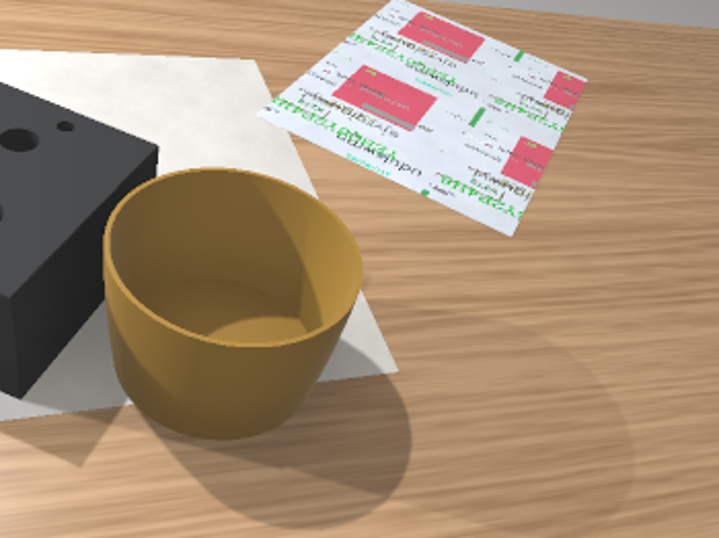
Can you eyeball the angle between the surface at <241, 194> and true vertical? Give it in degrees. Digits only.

2

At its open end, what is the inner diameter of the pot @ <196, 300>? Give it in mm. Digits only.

115

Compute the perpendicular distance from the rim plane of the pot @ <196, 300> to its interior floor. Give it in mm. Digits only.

73

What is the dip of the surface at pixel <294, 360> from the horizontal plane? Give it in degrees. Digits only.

88

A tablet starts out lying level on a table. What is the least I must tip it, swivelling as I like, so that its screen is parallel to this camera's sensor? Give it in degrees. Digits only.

49

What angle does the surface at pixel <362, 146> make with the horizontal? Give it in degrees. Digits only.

0

